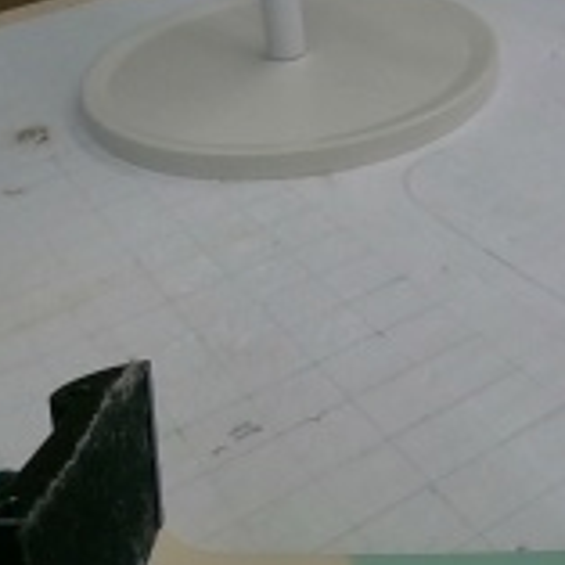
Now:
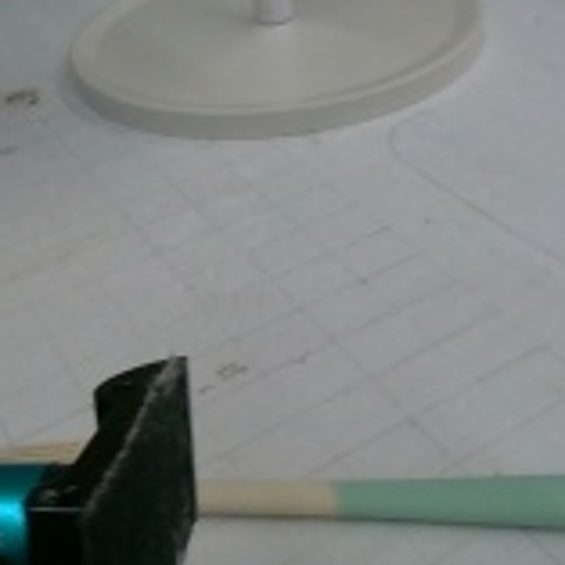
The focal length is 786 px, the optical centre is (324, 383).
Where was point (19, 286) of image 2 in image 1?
[29, 335]
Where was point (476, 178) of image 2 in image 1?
[494, 223]
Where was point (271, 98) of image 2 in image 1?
[284, 139]
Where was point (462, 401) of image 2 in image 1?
[483, 465]
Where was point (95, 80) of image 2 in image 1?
[106, 119]
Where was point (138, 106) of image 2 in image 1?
[150, 145]
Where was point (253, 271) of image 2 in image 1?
[267, 322]
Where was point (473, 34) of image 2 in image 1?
[488, 71]
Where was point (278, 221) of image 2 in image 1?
[292, 268]
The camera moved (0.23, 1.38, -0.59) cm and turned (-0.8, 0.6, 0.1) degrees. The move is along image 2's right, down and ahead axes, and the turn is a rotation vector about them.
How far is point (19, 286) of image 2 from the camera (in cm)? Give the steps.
Match in image 1: (29, 335)
Lens distortion: small
Without the rotation = (29, 335) rotated by (0.8, -0.6, -0.1) degrees = (19, 324)
Disparity in y = 324 - 286 = 38 px
Pixels from centre = 324 - 383 = -59 px
Depth = (focal length * move down - pixels from centre * move ahead) / disparity = (786 * 1.38 - (-59) * (-0.59)) / 38 = (1084.68 - 34.81) / 38 = 1049.87 / 38 = 27.6 cm
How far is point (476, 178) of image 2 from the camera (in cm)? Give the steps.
Match in image 1: (494, 223)
Lens distortion: small
Without the rotation = (494, 223) rotated by (0.8, -0.6, -0.1) degrees = (486, 212)
Disparity in y = 212 - 178 = 34 px
Pixels from centre = 212 - 383 = -171 px
Depth = (focal length * move down - pixels from centre * move ahead) / disparity = (786 * 1.38 - (-171) * (-0.59)) / 34 = (1084.68 - 100.89) / 34 = 983.79 / 34 = 28.9 cm
